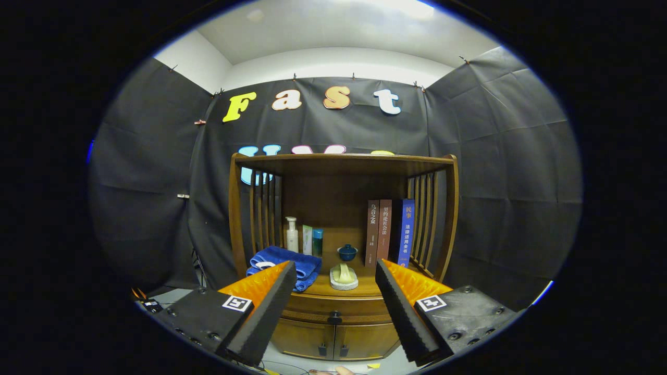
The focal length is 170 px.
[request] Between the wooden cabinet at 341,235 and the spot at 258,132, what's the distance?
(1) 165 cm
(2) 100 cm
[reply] 2
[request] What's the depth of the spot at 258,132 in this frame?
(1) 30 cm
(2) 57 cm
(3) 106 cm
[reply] 3
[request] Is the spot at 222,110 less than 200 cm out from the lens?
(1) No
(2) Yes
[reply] 2
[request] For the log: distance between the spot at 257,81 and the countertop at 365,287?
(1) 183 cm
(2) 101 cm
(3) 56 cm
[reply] 1
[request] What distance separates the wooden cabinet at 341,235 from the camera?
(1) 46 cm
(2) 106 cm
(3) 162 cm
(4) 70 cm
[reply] 4
